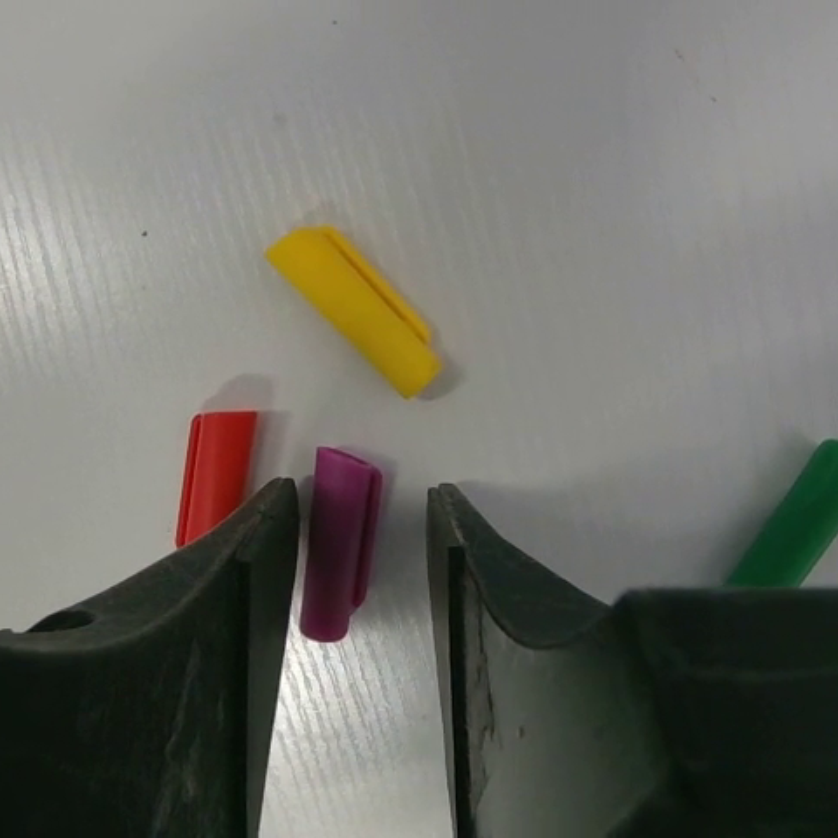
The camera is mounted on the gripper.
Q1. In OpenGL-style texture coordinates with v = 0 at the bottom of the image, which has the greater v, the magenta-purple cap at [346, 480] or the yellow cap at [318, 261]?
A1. the yellow cap

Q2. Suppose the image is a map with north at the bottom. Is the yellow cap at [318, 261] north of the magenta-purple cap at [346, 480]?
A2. no

